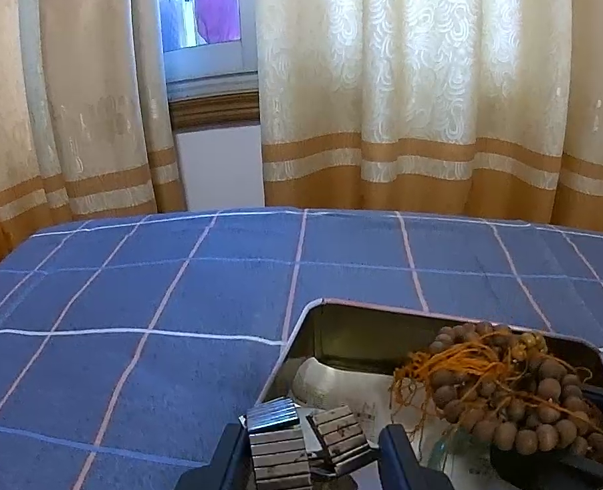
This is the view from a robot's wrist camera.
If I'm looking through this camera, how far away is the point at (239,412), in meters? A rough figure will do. approx. 0.19m
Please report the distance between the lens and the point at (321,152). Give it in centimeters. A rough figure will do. approx. 74cm
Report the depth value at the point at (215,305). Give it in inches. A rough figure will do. approx. 11in
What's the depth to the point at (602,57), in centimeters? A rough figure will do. approx. 58cm
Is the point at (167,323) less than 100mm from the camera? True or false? false
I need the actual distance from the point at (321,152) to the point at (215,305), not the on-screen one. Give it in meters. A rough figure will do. approx. 0.52m
